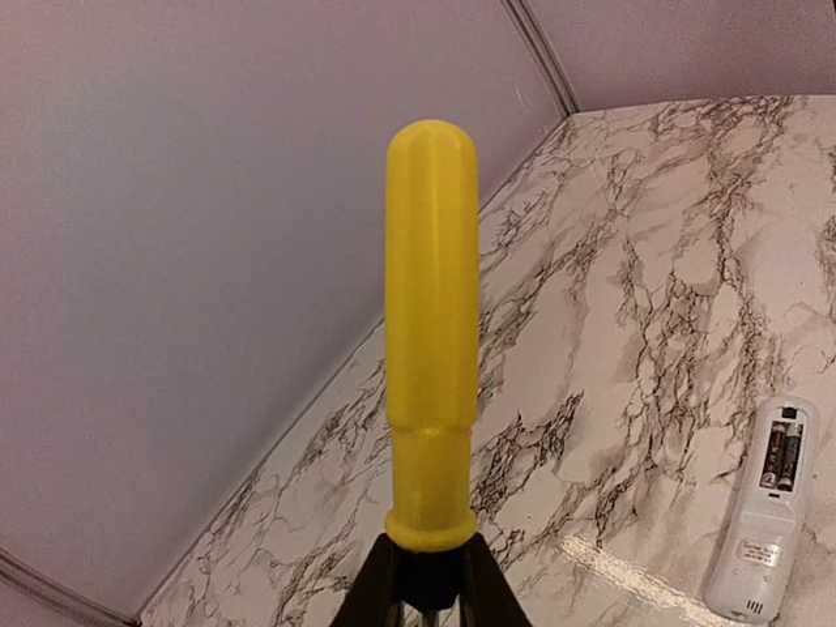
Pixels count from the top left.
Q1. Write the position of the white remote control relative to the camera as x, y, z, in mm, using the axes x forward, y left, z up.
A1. (161, -169, -138)

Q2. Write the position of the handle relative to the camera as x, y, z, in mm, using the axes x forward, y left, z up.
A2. (71, -1, 26)

